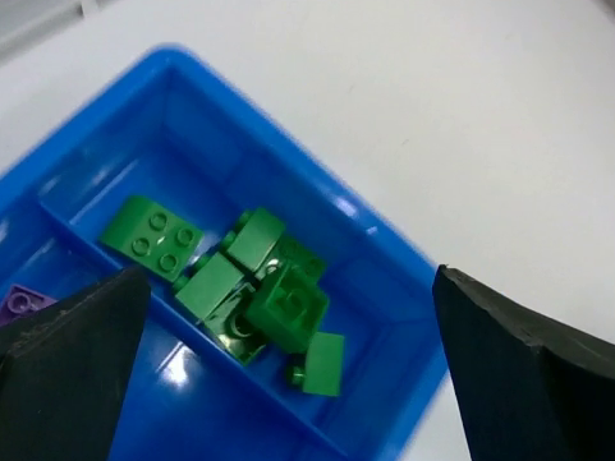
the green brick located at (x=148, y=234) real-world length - 4.5 cm
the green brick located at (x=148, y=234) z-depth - 26.1 cm
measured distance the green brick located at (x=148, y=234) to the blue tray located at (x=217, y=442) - 11.6 cm
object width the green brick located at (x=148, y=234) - 3.1 cm
